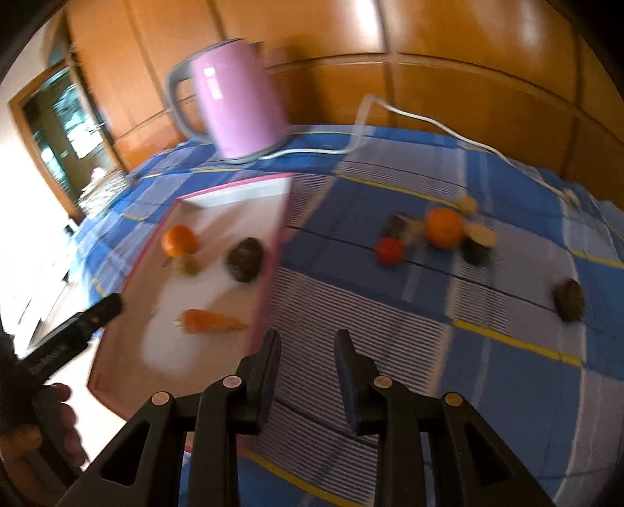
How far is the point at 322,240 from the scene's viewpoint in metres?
0.241

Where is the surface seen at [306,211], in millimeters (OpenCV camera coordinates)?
(0, -71, 273)

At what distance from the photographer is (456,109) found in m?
0.301

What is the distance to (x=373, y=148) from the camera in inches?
13.61

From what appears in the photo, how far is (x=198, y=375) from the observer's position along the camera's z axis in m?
0.171

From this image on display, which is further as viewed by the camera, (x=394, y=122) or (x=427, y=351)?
(x=394, y=122)

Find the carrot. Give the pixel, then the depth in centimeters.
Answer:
(209,322), 18.5 centimeters

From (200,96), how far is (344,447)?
1.677ft

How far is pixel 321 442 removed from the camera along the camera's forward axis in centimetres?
12.8

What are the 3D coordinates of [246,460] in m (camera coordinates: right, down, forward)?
(-0.043, 0.133, 0.128)

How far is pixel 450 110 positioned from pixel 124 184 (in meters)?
0.864

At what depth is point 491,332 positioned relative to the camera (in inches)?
5.84

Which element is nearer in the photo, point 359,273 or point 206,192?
point 359,273

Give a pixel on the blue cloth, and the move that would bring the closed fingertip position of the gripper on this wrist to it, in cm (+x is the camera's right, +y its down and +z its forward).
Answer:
(488, 351), offset (14.0, 2.5, 1.1)

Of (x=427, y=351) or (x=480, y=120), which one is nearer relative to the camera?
(x=427, y=351)

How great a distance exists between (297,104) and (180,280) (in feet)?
1.533

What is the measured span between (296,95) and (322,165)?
27.3 cm

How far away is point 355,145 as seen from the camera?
1.178 ft

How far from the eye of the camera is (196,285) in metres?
0.234
